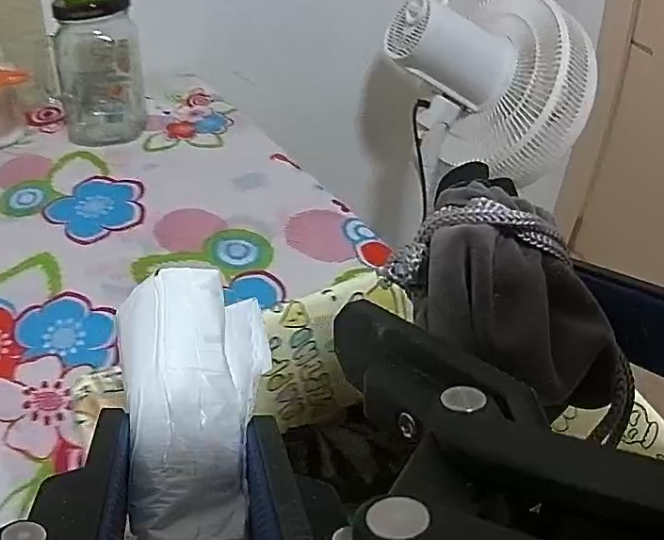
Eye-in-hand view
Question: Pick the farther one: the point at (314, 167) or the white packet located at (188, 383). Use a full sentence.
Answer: Ranking the point at (314, 167) and the white packet located at (188, 383) by depth, the farther comes out as the point at (314, 167).

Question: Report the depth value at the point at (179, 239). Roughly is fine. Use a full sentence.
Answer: Looking through the camera, the point at (179, 239) is about 41 cm away.

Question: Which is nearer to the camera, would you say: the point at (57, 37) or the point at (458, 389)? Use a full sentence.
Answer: Between the point at (57, 37) and the point at (458, 389), the one closer to the camera is the point at (458, 389).

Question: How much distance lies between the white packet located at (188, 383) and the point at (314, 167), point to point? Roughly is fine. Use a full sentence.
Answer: The segment joining the white packet located at (188, 383) and the point at (314, 167) has a length of 79 cm.

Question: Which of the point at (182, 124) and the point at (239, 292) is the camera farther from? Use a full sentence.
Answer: In this photo, of the point at (182, 124) and the point at (239, 292), the more distant one is the point at (182, 124).

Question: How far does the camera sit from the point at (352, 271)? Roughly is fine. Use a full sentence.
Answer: Seen from the camera, the point at (352, 271) lies at a depth of 40 cm.

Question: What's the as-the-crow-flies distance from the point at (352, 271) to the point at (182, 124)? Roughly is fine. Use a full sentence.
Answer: The distance separating the point at (352, 271) and the point at (182, 124) is roughly 26 cm.

